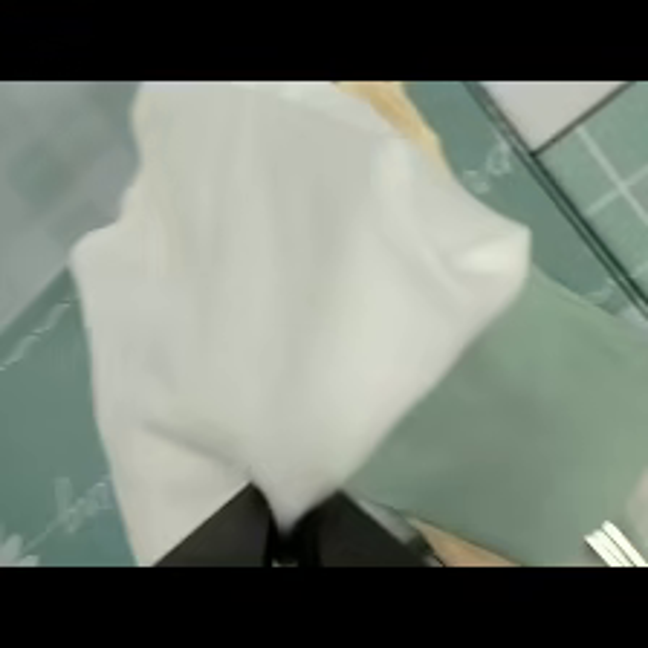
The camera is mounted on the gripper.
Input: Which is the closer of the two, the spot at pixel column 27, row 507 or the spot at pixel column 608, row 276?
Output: the spot at pixel column 608, row 276
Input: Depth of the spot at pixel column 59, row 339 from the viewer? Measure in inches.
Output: approximately 19.5 in
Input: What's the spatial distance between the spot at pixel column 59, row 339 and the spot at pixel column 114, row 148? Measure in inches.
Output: approximately 5.7 in
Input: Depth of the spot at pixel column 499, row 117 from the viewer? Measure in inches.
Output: approximately 16.6 in
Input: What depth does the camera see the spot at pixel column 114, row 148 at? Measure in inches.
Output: approximately 18.3 in
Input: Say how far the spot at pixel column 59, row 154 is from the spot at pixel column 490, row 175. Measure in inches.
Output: approximately 11.7 in
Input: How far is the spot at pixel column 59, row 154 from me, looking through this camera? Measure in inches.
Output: approximately 18.6 in
